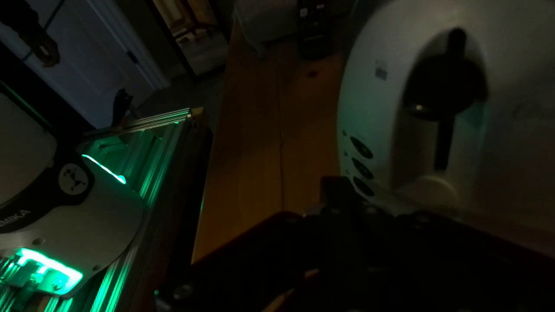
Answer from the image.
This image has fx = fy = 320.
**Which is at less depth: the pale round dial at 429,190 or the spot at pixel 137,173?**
pale round dial at 429,190

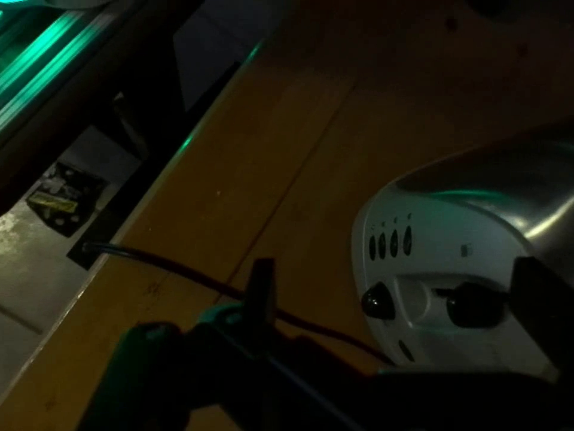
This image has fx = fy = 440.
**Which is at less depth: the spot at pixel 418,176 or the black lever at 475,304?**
black lever at 475,304

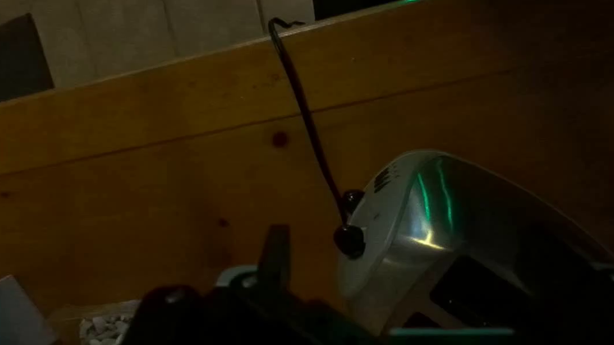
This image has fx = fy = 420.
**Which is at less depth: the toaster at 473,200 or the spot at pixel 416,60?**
toaster at 473,200

